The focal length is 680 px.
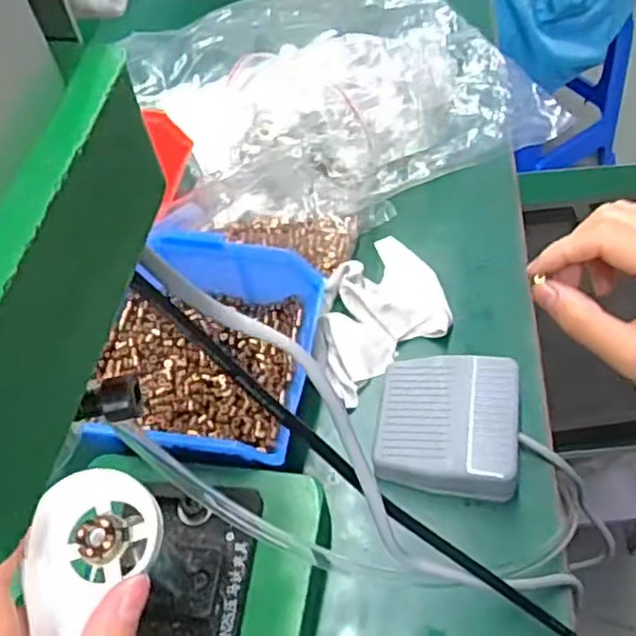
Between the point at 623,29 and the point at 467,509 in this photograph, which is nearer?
the point at 467,509

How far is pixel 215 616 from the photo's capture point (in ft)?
1.00

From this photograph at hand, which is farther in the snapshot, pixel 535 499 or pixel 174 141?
pixel 174 141

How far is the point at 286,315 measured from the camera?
432 mm

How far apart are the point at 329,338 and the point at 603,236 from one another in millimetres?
196

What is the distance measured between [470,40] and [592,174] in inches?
18.46

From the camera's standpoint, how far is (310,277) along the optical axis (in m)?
0.41

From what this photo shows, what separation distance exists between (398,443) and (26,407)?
29.0 cm

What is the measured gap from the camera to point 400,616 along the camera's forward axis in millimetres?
342

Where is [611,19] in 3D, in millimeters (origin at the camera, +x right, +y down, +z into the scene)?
(547, -551, 1209)

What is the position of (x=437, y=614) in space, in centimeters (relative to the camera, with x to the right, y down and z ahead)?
(6.2, 15.1, 33.8)

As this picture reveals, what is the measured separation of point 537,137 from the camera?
1.812 feet

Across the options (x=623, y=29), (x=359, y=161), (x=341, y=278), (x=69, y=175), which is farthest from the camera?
(x=623, y=29)

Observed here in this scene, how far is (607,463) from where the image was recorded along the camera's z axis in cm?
93.9

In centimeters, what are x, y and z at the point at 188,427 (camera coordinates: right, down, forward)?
(-7.1, 6.1, 38.4)

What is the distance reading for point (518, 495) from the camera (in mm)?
374

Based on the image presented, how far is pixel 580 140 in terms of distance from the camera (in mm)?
1445

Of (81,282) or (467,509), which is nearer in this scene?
(81,282)

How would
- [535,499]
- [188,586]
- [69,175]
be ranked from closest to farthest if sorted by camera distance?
[69,175] < [188,586] < [535,499]

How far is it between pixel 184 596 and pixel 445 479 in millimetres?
148

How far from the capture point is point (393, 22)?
0.64 metres

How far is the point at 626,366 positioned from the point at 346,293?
201mm

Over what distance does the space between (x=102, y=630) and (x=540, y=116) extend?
1.683 ft
